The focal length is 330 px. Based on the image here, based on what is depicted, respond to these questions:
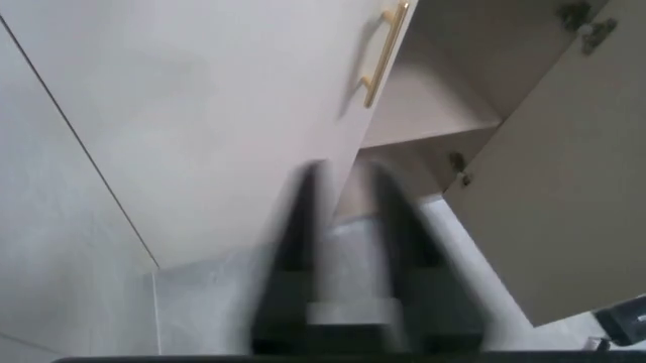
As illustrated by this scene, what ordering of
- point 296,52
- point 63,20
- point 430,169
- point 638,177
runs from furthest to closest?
point 430,169, point 638,177, point 296,52, point 63,20

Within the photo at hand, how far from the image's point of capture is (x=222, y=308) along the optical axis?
79.0 centimetres

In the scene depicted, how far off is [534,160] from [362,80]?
0.48m

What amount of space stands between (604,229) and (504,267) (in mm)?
270

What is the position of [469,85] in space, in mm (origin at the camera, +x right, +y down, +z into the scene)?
(364, -251, 810)

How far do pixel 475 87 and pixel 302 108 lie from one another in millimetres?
545

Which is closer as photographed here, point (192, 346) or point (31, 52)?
point (31, 52)

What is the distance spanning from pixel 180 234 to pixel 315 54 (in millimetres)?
419

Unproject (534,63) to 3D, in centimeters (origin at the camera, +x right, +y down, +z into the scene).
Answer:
(42.3, -24.8, 65.2)

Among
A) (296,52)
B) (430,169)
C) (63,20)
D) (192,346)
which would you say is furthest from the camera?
(430,169)

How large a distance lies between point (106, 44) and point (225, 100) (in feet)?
0.42

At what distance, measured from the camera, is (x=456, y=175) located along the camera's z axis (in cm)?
89.7

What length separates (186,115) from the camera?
383 millimetres

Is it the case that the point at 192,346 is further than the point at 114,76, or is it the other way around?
the point at 192,346

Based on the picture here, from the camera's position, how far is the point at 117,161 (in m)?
0.40

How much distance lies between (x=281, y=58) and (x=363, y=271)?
69.6cm

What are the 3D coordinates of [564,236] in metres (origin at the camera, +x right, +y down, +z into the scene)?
(0.505, 0.104, 0.680)

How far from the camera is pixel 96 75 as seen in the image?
1.000 ft

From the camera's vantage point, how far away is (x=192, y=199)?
526 millimetres

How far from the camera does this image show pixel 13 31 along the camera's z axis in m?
0.25

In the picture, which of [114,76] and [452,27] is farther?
[452,27]

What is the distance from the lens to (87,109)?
328 mm

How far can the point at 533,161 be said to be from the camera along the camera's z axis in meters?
0.70
